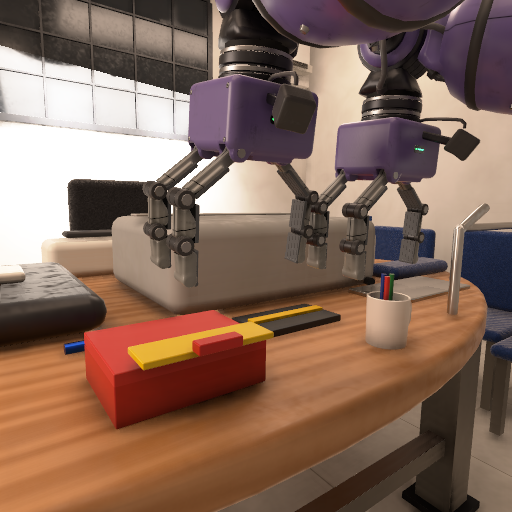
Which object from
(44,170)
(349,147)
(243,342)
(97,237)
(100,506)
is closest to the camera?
(100,506)

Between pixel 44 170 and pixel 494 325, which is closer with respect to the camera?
pixel 494 325

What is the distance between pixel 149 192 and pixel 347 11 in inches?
8.02

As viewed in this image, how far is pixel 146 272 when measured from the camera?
3.180 feet

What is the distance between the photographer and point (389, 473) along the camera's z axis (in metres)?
1.061

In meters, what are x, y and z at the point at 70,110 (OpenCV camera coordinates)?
(-1.389, -1.090, 2.840)

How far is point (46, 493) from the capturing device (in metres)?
0.348

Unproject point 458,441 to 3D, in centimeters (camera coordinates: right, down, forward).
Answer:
(64.5, 59.1, 120.9)

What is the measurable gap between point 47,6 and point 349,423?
3351 mm

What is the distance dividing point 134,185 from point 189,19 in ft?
6.767

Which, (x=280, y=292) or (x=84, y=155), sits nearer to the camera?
(x=280, y=292)

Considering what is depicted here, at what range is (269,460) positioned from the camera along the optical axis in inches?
17.07

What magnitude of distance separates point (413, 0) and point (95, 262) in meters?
1.325

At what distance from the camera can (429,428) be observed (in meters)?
1.264

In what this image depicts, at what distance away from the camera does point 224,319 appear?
2.085 ft

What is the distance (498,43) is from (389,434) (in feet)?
5.747

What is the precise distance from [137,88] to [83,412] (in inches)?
123.82

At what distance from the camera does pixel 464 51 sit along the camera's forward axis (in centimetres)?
33.0

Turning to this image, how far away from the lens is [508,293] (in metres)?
2.113

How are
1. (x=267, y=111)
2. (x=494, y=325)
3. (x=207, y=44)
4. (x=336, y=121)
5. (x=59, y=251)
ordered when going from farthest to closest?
(x=336, y=121) > (x=207, y=44) > (x=494, y=325) > (x=59, y=251) > (x=267, y=111)

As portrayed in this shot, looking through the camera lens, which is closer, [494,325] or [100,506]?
[100,506]

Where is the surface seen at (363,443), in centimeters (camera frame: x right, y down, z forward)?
(46.5, 81.1, 164.0)

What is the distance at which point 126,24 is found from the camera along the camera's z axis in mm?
2996
